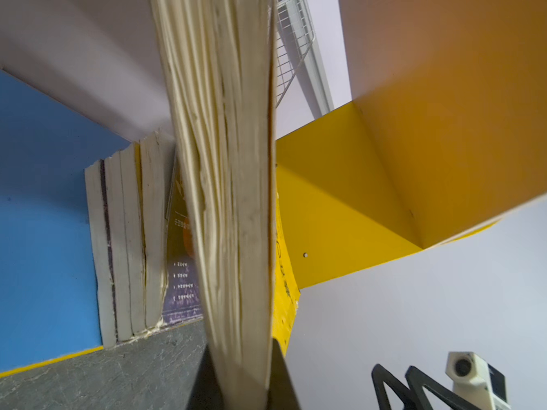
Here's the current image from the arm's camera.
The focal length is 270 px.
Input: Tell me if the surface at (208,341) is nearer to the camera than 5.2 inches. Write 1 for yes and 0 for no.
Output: 1
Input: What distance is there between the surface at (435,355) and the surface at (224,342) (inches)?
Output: about 29 inches
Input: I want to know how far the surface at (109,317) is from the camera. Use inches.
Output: about 8 inches
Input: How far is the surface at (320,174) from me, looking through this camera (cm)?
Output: about 39 centimetres
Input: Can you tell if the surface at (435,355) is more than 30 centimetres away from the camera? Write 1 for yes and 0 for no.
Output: 1
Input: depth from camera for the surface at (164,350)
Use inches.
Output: about 17 inches
